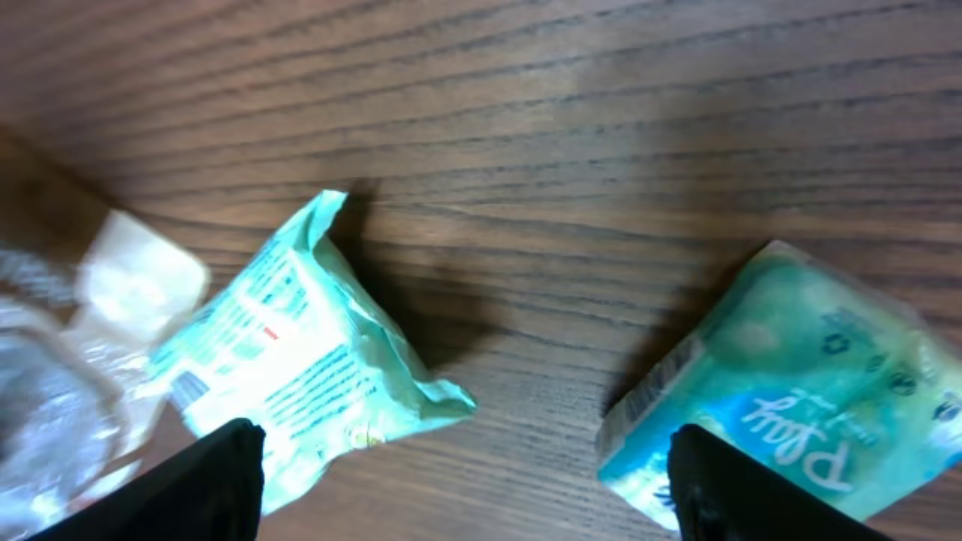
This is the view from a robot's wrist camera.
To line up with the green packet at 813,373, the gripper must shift right.
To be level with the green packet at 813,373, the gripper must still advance 1.2 centimeters.
